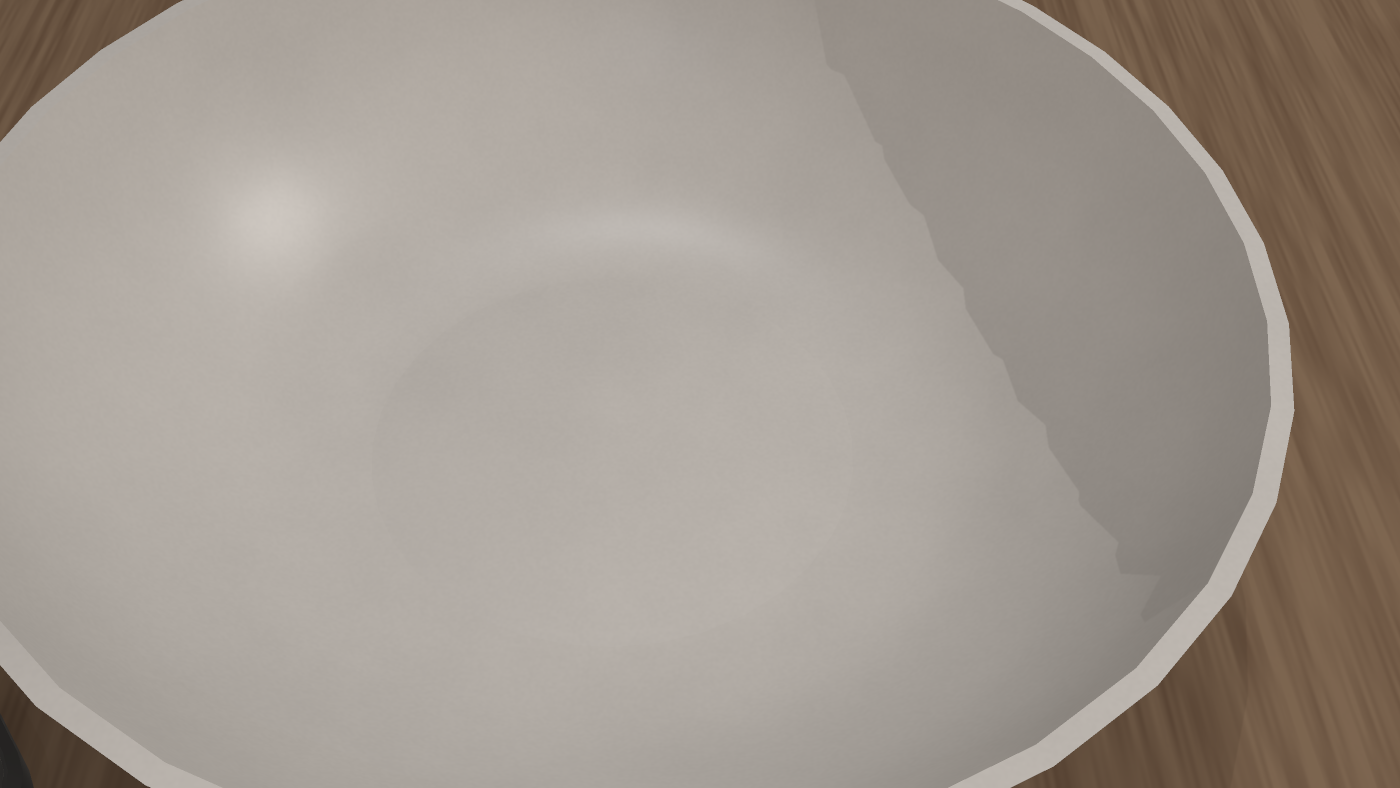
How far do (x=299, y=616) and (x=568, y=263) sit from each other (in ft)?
0.290

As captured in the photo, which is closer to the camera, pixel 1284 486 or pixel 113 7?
pixel 1284 486

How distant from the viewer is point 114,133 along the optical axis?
24.0 centimetres

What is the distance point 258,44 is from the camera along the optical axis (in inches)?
10.18

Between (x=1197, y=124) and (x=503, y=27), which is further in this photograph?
(x=1197, y=124)

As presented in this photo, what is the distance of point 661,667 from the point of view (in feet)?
0.705

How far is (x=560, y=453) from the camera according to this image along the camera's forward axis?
242mm

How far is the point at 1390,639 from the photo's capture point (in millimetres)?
227

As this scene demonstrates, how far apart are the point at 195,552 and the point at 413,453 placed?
40 millimetres

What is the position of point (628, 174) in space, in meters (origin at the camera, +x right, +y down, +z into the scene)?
(-0.014, -0.042, 0.281)

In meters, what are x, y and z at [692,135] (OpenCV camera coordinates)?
(-0.001, -0.050, 0.282)

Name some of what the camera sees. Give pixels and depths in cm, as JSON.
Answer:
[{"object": "bowl", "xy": [619, 394], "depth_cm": 25.1}]

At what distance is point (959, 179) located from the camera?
264mm

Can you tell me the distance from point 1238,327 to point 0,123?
24.5cm

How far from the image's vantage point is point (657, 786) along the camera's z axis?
191mm

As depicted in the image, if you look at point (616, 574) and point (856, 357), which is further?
point (856, 357)

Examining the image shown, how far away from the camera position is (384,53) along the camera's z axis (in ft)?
0.891

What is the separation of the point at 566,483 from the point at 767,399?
0.039 metres
